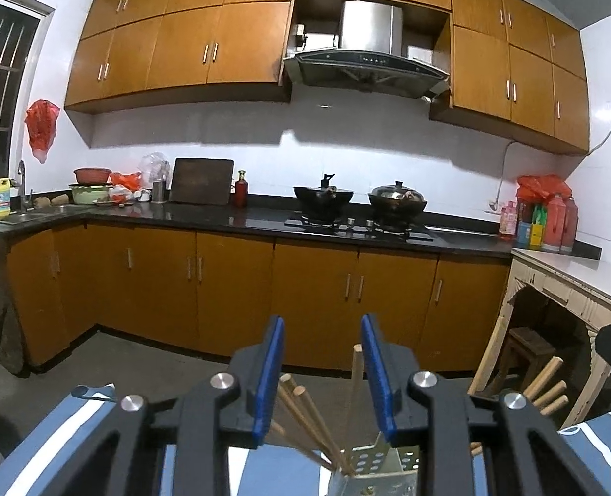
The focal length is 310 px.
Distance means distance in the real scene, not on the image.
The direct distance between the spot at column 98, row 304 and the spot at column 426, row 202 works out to 2.03 meters.
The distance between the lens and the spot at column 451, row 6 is 1.20 meters.
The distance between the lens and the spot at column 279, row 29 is 1.33 meters.
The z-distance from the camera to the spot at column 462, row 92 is 1.33 meters.
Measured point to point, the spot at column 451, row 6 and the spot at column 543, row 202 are 1.38 meters apart.
